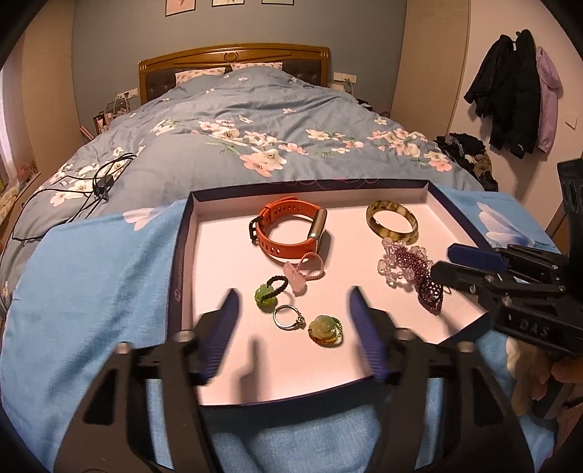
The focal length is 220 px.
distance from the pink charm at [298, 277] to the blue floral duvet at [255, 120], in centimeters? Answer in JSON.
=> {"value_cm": 79.3}
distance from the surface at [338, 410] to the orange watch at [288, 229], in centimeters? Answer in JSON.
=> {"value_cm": 16.0}
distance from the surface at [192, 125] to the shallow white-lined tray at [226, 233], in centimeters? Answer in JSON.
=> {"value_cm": 51.8}
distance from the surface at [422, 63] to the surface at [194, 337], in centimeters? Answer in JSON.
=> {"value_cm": 255.3}
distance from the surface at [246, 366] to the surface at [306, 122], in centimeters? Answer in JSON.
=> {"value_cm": 93.6}
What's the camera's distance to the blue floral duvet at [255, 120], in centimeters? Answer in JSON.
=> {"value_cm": 78.3}
